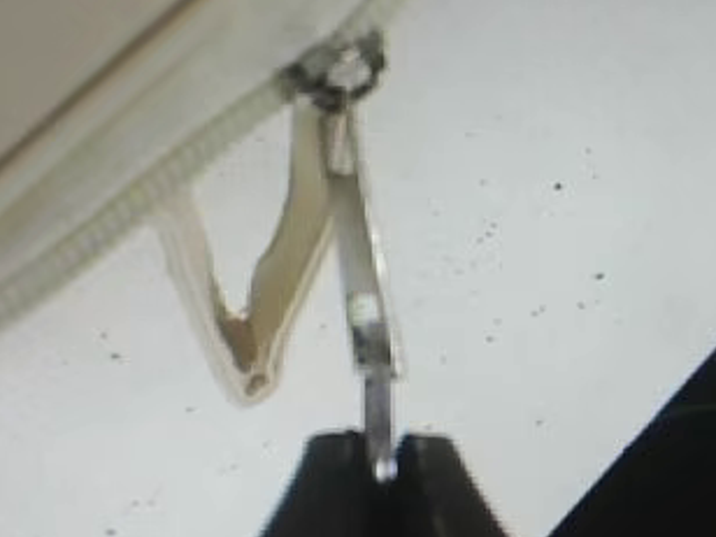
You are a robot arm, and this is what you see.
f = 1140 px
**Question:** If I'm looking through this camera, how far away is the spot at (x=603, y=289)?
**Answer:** 29.9 cm

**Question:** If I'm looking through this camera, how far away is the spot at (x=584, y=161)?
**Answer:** 29.0 cm

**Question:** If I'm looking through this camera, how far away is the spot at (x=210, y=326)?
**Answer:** 27.4 cm

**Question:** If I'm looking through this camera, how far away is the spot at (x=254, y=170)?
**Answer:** 26.9 cm

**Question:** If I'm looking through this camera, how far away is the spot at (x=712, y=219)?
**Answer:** 30.3 cm

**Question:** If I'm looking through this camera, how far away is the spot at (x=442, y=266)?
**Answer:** 28.7 cm

